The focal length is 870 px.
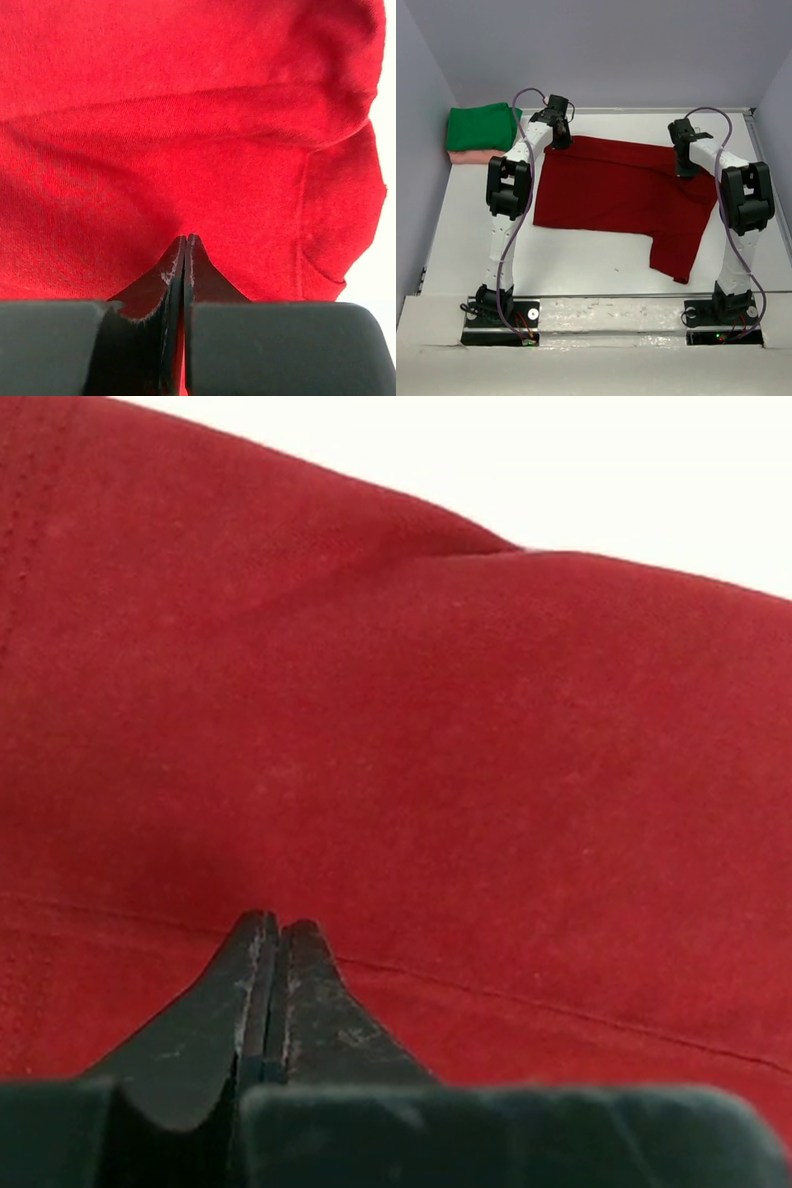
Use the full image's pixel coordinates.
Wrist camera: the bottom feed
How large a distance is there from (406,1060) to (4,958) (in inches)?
4.27

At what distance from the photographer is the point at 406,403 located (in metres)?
0.149

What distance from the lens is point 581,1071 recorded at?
7.47 inches

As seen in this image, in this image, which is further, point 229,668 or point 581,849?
point 581,849

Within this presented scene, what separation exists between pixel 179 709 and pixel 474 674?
0.175 feet

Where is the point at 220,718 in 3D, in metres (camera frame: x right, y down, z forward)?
(-0.031, -0.013, 0.151)

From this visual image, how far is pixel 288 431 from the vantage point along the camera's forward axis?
145 millimetres

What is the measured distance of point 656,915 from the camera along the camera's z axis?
185mm

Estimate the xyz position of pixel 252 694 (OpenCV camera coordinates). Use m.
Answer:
(-0.025, -0.017, 0.152)

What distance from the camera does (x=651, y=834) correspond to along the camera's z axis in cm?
18.1

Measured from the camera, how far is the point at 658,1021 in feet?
0.626

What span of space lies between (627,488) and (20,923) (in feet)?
0.449

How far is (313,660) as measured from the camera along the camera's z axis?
0.153 metres

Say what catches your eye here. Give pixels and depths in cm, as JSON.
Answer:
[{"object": "cloth", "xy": [447, 733], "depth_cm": 16.4}]

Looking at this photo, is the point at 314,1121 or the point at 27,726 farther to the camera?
the point at 27,726

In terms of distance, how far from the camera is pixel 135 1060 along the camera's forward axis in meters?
0.081

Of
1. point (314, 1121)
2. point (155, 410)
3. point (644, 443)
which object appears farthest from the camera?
point (644, 443)
